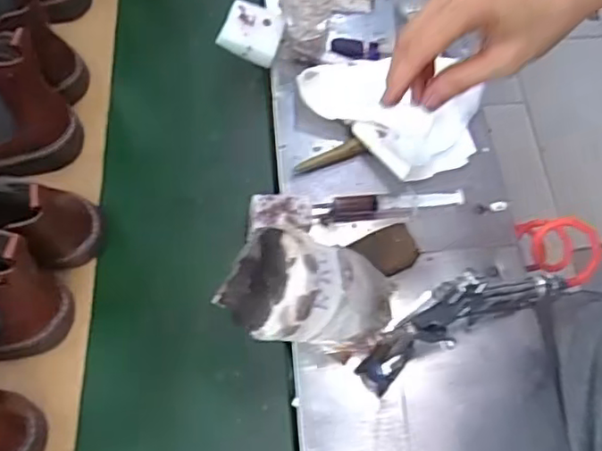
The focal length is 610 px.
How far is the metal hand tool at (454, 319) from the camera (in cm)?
51.9
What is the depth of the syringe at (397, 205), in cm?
60.0
